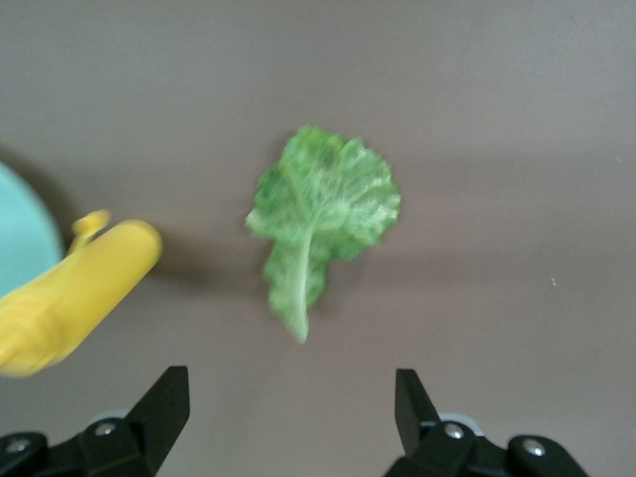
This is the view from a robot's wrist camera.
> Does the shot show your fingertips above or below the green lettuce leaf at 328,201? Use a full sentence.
The fingertips appear below the green lettuce leaf at 328,201 in the shot.
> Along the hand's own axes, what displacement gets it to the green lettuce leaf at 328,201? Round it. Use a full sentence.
It's 1 inch right, 3 inches up and 6 inches forward in the gripper's frame.
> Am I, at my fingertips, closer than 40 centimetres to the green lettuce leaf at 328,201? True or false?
true
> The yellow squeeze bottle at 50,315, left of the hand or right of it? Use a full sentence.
Compared with the jaws, the yellow squeeze bottle at 50,315 is off to the left.
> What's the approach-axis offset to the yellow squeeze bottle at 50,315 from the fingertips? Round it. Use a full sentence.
Only counting the approach direction, the yellow squeeze bottle at 50,315 is forward of the fingertip plane by 2 inches.
